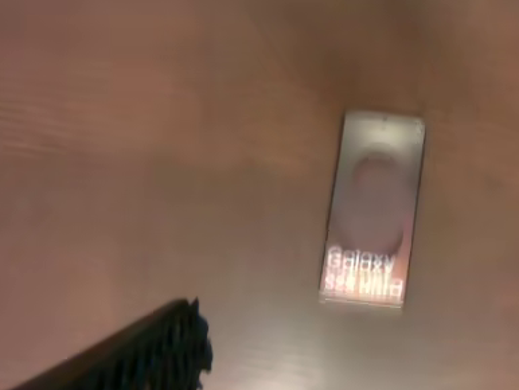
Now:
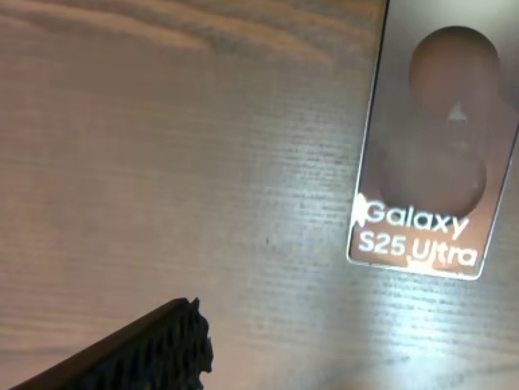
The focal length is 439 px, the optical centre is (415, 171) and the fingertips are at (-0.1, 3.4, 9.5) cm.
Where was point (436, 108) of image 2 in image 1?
[369, 194]
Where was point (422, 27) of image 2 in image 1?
[357, 153]
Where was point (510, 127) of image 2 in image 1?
[411, 201]
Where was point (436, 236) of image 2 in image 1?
[375, 272]
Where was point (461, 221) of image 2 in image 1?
[391, 259]
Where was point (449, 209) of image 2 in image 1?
[383, 250]
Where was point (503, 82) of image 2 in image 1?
[404, 179]
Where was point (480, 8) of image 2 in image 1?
[387, 141]
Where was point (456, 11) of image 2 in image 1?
[375, 143]
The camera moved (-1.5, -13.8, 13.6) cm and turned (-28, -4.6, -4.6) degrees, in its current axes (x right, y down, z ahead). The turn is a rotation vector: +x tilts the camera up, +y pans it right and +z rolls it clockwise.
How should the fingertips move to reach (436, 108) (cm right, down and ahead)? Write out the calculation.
Match in image 1: (369, 194)
Lens distortion: small
Without the rotation = (369, 194) rotated by (28, 4.6, 4.6) degrees = (410, -36)
Parallax in y = -36 - 108 = -144 px
Pixels from centre = -36 - 171 = -207 px
Depth = (focal length * move down - pixels from centre * move ahead) / parallax = (439 * (-13.8) - (-207) * 13.6) / (-144) = (-6058.2 - (-2815.2)) / (-144) = -3243 / (-144) = 22.5 cm
Right of the camera = (x - centre x) * depth / focal length = (436 - 415) * 22.5 / 439 = 1.1 cm
Down from the camera = (y - centre y) * depth / focal length = (108 - 171) * 22.5 / 439 = -3.2 cm
Offset = (right, down, depth) - fingertips = (1.1, -3.2, 22.5) - (-0.1, 3.4, 9.5) = (1.2, -6.6, 13.0) cm
Between the fingers? no
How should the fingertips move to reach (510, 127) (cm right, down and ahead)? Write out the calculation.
Match in image 1: (411, 201)
Lens distortion: small
Without the rotation = (411, 201) rotated by (28, 4.6, 4.6) degrees = (455, -24)
Parallax in y = -24 - 127 = -151 px
Pixels from centre = -24 - 171 = -195 px
Depth = (focal length * move down - pixels from centre * move ahead) / parallax = (439 * (-13.8) - (-195) * 13.6) / (-151) = (-6058.2 - (-2652)) / (-151) = -3406.2 / (-151) = 22.6 cm
Right of the camera = (x - centre x) * depth / focal length = (510 - 415) * 22.6 / 439 = 4.9 cm
Down from the camera = (y - centre y) * depth / focal length = (127 - 171) * 22.6 / 439 = -2.3 cm
Offset = (right, down, depth) - fingertips = (4.9, -2.3, 22.6) - (-0.1, 3.4, 9.5) = (5.0, -5.7, 13.1) cm
Between the fingers? no
